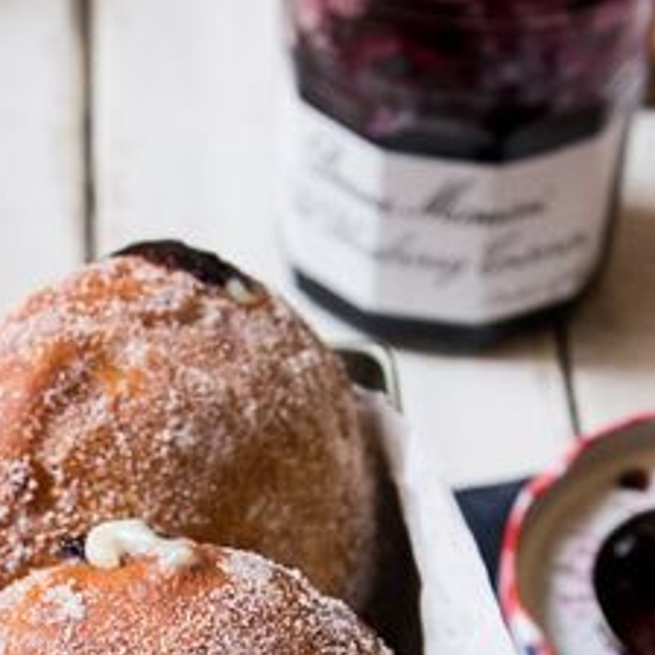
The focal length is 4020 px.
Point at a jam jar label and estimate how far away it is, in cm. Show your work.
Position in the image: (443, 223)
Edges: (285, 214), (603, 232)
Size in the image = √((603 − 285)² + (232 − 214)²) = 319 px
Actual size ≈ 6.2 cm
Distance from the camera = focal length × actual size / size in the image = 4020 × 6.2 / 319 = 78.1 cm
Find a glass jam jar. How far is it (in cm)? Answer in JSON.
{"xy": [463, 42], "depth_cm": 73.6}
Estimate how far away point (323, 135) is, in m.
0.773
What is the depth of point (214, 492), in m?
0.563
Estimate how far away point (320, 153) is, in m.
0.777
